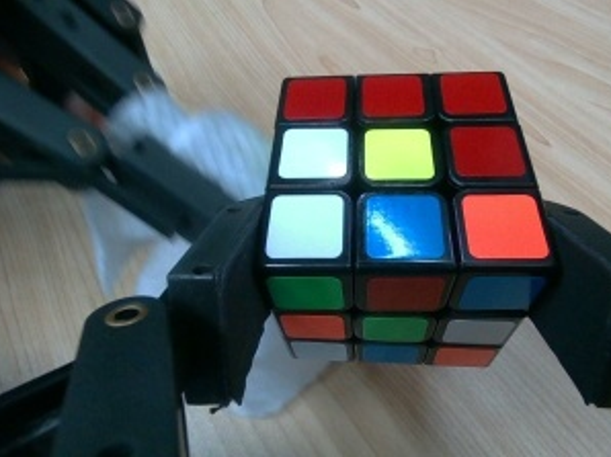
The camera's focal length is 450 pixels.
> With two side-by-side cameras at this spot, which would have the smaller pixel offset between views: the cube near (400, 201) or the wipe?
the wipe
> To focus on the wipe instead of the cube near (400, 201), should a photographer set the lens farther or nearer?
farther
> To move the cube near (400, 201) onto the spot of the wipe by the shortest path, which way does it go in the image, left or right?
left
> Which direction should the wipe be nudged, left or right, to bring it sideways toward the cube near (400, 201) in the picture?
right
